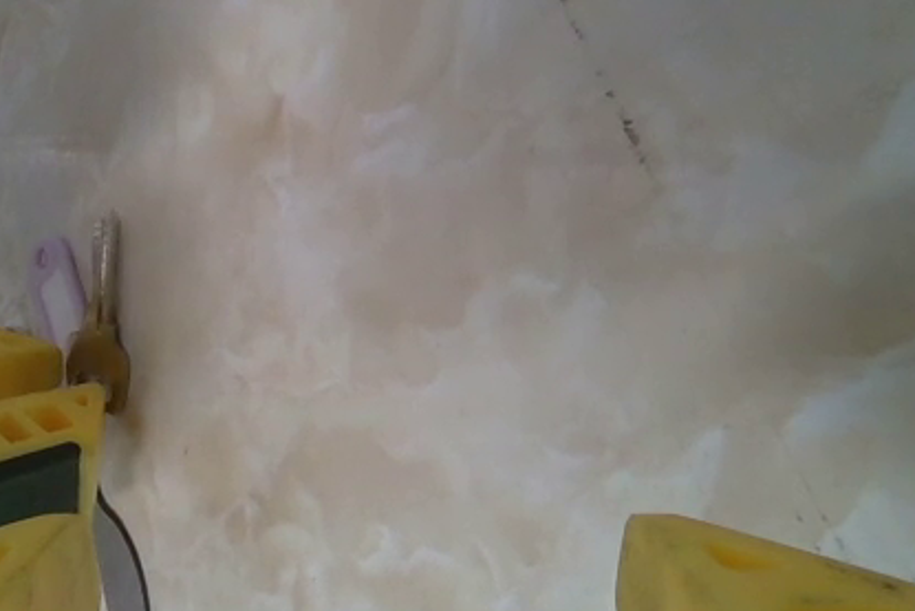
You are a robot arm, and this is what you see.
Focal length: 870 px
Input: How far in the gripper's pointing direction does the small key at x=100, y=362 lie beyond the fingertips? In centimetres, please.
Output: ~12.2 cm
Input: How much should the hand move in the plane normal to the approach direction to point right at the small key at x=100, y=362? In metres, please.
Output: Left 0.067 m, then down 0.059 m
